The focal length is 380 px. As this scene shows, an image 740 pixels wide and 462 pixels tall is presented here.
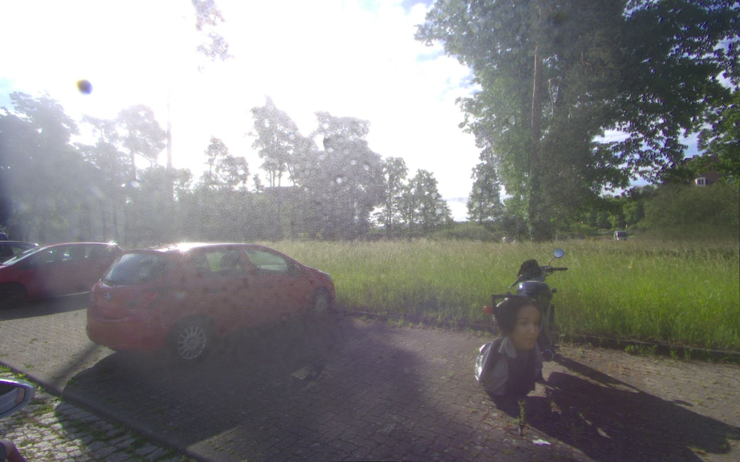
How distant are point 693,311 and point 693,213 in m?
89.7

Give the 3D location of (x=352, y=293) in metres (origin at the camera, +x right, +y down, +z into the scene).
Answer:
(-0.37, 1.11, 7.83)

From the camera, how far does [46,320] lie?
24.3 ft

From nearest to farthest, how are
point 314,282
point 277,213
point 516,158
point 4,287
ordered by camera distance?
point 314,282, point 4,287, point 516,158, point 277,213

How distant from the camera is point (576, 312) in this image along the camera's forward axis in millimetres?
5842

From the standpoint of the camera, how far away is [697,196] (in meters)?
72.8

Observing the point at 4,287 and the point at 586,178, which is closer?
the point at 4,287

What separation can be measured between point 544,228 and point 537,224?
417 centimetres

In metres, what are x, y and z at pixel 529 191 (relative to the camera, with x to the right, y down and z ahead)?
(9.74, -2.72, 23.18)

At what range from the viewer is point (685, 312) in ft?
17.4

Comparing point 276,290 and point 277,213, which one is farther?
point 277,213

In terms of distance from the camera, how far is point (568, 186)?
61.7 ft

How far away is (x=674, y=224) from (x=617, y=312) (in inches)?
3519

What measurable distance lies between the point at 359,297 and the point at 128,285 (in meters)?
4.14

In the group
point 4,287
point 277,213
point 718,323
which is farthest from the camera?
point 277,213

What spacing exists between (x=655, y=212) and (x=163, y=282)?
93.6 metres

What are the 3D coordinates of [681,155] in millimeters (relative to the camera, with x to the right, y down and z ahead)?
(17503, -4478, 21291)

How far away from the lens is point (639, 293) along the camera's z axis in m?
5.53

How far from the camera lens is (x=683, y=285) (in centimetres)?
573

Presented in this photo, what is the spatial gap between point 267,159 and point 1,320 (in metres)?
47.5

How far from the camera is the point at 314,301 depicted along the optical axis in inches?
259

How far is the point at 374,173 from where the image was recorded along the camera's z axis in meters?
57.2
